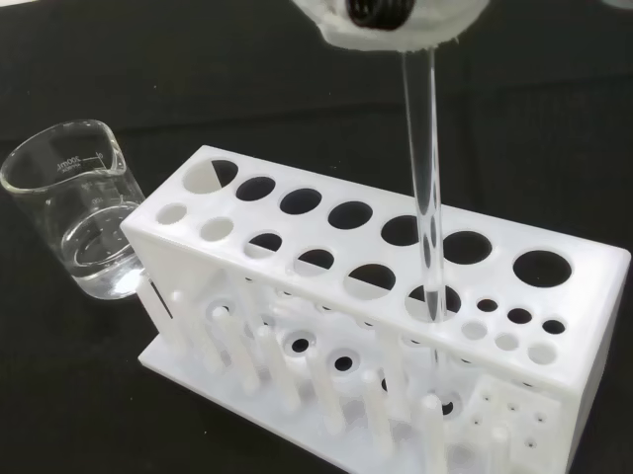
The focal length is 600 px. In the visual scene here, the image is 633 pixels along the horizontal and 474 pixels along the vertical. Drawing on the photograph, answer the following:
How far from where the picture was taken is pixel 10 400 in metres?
0.360

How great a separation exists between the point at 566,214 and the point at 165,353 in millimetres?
260

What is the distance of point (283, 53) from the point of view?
598mm

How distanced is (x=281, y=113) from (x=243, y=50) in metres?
0.132

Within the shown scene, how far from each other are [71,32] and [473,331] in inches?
26.65

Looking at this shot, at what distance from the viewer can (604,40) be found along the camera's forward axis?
1.672 ft

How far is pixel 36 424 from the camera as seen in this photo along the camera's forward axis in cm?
34.5

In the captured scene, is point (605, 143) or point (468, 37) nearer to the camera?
point (605, 143)

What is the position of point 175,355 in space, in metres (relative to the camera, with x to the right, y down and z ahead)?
(-0.083, 0.068, 0.351)

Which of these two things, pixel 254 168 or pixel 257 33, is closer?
pixel 254 168

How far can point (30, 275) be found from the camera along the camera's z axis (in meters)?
0.436

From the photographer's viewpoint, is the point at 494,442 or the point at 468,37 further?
the point at 468,37

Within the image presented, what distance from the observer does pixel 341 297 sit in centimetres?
24.9

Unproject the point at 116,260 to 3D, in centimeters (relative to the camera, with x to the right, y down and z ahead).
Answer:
(-12.9, 1.4, 38.4)

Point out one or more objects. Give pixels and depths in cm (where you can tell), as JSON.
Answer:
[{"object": "clear glass rod", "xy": [423, 197]}, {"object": "white test tube rack", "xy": [376, 296], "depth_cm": 24.9}, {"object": "small glass beaker", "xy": [78, 222]}]

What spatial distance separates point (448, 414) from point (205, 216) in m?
0.156

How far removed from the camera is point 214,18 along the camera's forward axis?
0.685 meters

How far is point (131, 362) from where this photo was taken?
363 mm
